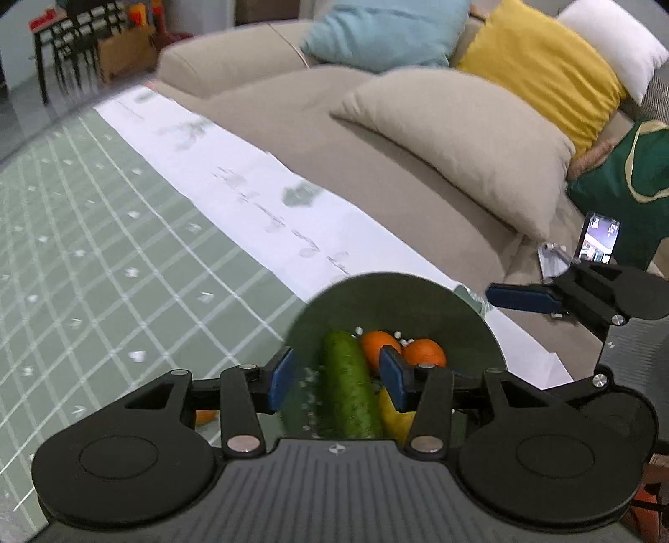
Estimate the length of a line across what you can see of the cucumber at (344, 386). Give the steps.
Physical size: about 3.7 cm
Endpoints: (327, 390), (371, 381)
Size in the image = sqrt((371 - 327)^2 + (390 - 381)^2) = 45 px
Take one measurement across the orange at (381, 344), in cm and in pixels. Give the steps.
Physical size: about 3.1 cm
Endpoints: (365, 358), (391, 336)
Size in the image = sqrt((391 - 365)^2 + (358 - 336)^2) = 34 px
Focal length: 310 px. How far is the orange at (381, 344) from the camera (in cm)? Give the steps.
Distance from the camera = focal length * physical size / size in the image = 310 * 3.1 / 34 = 28.3 cm
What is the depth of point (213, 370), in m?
0.275
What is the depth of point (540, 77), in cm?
52.2
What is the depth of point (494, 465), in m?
0.049
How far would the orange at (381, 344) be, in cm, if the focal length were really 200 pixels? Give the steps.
Distance from the camera = focal length * physical size / size in the image = 200 * 3.1 / 34 = 18.2 cm
